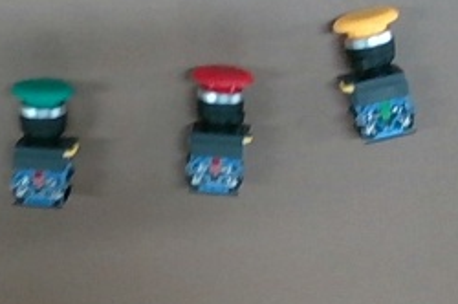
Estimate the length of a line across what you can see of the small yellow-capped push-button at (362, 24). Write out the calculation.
Actual size ≈ 3.9 cm
Endpoints: (335, 31), (399, 15)
Size in pixels = √((399 − 335)² + (31 − 15)²) = 66 px
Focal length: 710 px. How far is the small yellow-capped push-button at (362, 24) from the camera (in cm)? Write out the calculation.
Distance = focal length × actual size / size in pixels = 710 × 3.9 / 66 = 42.0 cm
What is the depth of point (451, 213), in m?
0.482
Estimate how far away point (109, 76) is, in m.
0.459
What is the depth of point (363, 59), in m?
0.427
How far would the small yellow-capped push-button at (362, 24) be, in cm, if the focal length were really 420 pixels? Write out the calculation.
Distance = focal length × actual size / size in pixels = 420 × 3.9 / 66 = 24.8 cm
